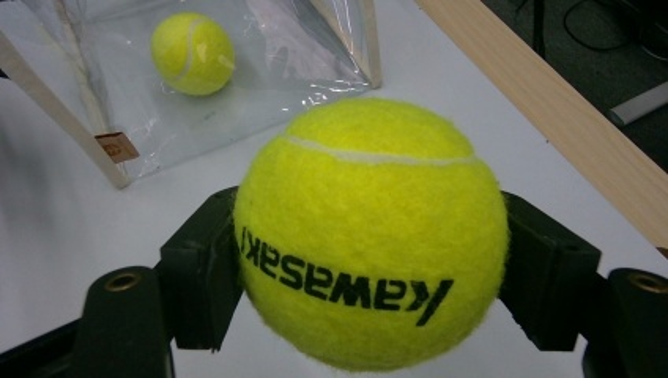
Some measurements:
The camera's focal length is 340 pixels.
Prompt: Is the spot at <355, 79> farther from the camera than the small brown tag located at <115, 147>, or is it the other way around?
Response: spot at <355, 79>

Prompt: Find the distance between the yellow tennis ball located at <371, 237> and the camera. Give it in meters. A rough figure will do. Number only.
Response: 0.06

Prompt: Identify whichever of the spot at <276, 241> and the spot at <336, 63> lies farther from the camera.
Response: spot at <336, 63>

